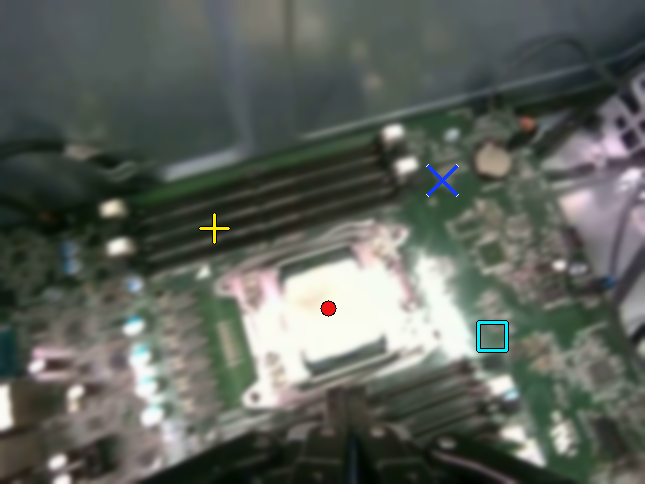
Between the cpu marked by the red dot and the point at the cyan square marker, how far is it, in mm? 85 millimetres
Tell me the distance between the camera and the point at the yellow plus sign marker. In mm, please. 206 millimetres
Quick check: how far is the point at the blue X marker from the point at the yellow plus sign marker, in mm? 127 millimetres
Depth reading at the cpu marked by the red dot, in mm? 193 millimetres
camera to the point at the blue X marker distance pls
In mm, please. 224 millimetres
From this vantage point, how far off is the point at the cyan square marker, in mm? 202 millimetres
